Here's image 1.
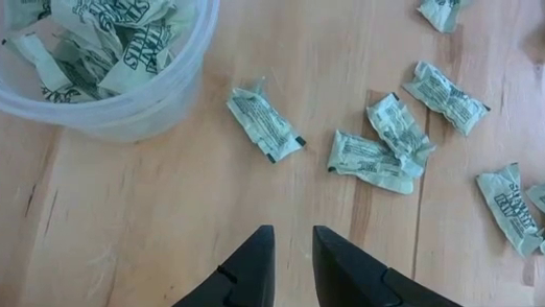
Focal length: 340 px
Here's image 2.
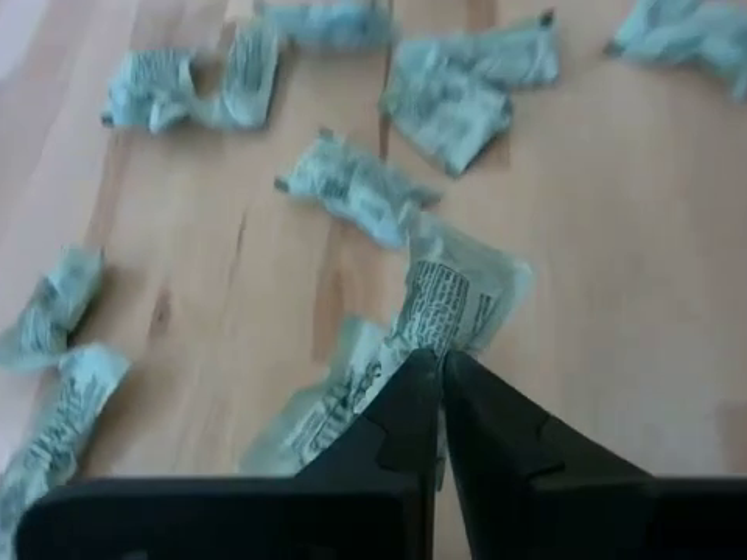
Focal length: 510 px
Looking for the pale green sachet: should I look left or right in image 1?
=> right
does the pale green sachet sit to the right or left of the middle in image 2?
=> left
